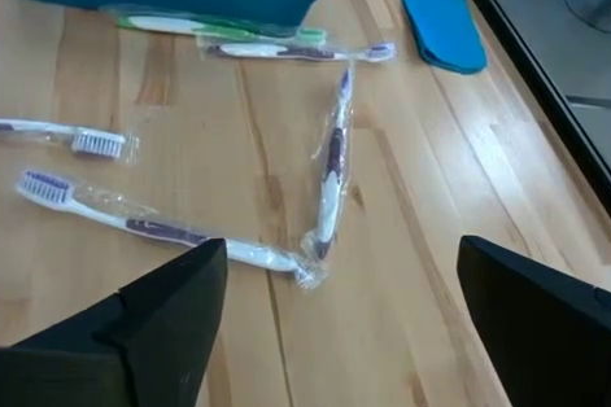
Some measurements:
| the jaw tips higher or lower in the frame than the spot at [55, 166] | Lower. |
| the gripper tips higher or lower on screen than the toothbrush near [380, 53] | Lower. |
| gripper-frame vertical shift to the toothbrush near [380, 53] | Up by 0.032 m. |
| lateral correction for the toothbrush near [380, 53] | Right. |
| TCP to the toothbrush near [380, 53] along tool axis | 0.348 m. |
